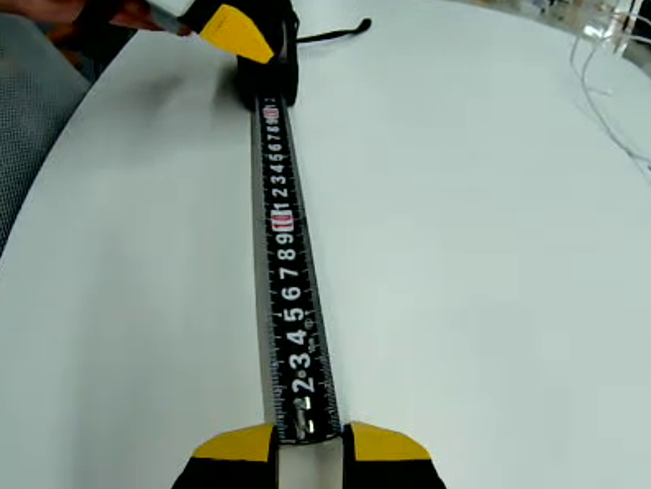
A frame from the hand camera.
Question: Could you estimate how far pixel 433,79 is from the camera, in centimeters? Roughly is fine.
Answer: 29 centimetres

Question: Is pixel 150,115 at less than 13 centimetres from the camera? Write 1 for yes and 0 for no.
Answer: 0

Question: What is the Euclidean distance between pixel 559,309 and pixel 594,322, in centimeters? Roughly is fine.
Answer: 3 centimetres

